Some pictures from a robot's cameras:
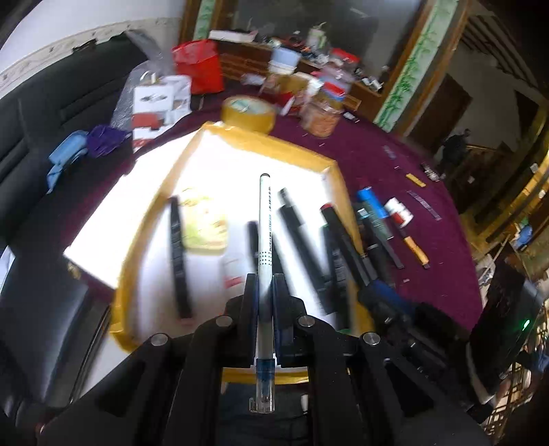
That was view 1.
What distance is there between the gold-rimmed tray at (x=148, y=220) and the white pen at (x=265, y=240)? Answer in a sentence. The gold-rimmed tray at (x=148, y=220) and the white pen at (x=265, y=240) sit about 118 mm from each other.
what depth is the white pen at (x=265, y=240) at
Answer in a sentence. In camera coordinates, the white pen at (x=265, y=240) has a depth of 129 mm.
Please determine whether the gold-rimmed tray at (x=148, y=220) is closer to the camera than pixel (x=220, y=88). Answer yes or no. yes
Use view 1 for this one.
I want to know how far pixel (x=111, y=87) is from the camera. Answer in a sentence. The range from the camera to pixel (x=111, y=87) is 690 mm.
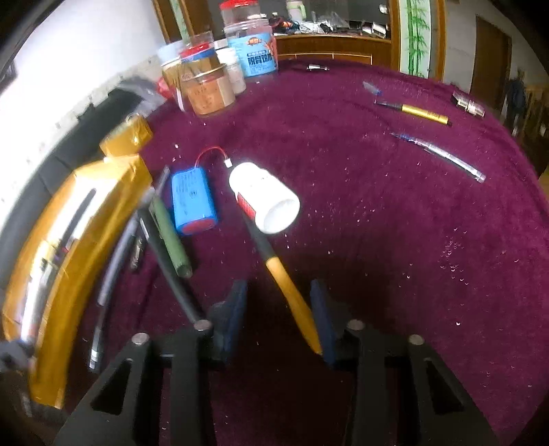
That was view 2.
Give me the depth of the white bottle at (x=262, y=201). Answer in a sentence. Looking through the camera, the white bottle at (x=262, y=201) is about 134 mm away.
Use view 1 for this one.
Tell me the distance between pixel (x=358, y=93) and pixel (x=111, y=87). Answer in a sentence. Taking depth into account, pixel (x=358, y=93) and pixel (x=111, y=87) are 1414 mm apart.
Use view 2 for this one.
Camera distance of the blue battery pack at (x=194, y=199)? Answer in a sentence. The blue battery pack at (x=194, y=199) sits 164 mm from the camera.
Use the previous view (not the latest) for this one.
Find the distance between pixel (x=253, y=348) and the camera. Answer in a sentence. The depth of pixel (x=253, y=348) is 70 mm.
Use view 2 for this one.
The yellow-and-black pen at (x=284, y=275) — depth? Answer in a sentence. The range from the camera to the yellow-and-black pen at (x=284, y=275) is 126 mm.
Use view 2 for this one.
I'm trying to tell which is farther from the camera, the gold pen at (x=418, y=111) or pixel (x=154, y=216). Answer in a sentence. Measured from the camera, the farther of the gold pen at (x=418, y=111) and pixel (x=154, y=216) is the gold pen at (x=418, y=111).
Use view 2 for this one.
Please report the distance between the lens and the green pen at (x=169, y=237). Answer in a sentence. The range from the camera to the green pen at (x=169, y=237) is 143 mm.
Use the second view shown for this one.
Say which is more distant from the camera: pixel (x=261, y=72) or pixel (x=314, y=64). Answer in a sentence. Out of pixel (x=261, y=72) and pixel (x=314, y=64), the one further from the camera is pixel (x=314, y=64).
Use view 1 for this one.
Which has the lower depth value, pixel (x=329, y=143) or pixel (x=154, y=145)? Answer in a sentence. Weighing pixel (x=329, y=143) against pixel (x=154, y=145) for camera distance, the nearer is pixel (x=154, y=145).
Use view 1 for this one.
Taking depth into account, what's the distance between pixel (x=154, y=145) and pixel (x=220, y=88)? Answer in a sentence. In the real scene, pixel (x=154, y=145) and pixel (x=220, y=88) are separated by 975 mm, point to point.
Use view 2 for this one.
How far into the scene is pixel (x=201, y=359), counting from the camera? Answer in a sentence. The camera sees pixel (x=201, y=359) at a depth of 63 mm.
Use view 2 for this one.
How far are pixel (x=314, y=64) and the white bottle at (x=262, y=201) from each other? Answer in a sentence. The estimated distance from the white bottle at (x=262, y=201) to pixel (x=314, y=64) is 541 mm.
